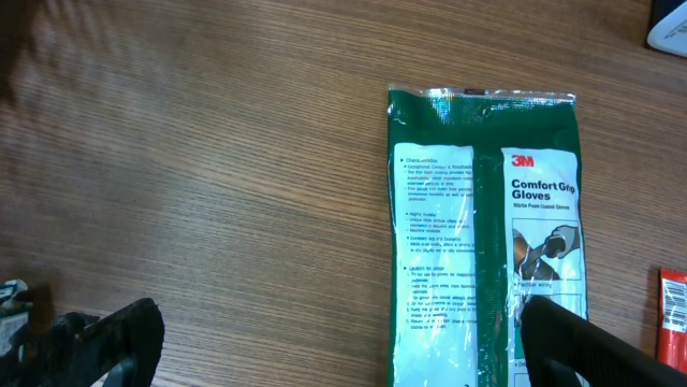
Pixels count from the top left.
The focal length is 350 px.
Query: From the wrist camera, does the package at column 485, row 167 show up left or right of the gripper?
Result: right
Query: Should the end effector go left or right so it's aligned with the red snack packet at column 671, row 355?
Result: right
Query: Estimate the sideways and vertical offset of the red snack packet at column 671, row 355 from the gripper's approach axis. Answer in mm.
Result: right: 216 millimetres; down: 123 millimetres
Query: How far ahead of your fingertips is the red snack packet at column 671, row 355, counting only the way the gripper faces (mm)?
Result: 88 millimetres
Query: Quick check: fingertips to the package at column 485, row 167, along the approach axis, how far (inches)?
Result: 6 inches
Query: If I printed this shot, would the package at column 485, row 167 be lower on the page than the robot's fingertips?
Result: no
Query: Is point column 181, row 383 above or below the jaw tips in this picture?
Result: below
